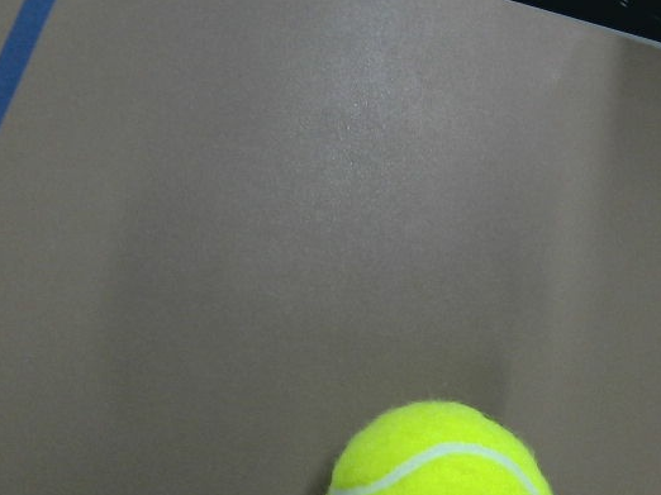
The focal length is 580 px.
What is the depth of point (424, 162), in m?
0.239
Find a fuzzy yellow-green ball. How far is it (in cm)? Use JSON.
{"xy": [433, 461], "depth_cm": 16.2}
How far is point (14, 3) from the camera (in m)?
0.219
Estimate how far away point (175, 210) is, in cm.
21.4
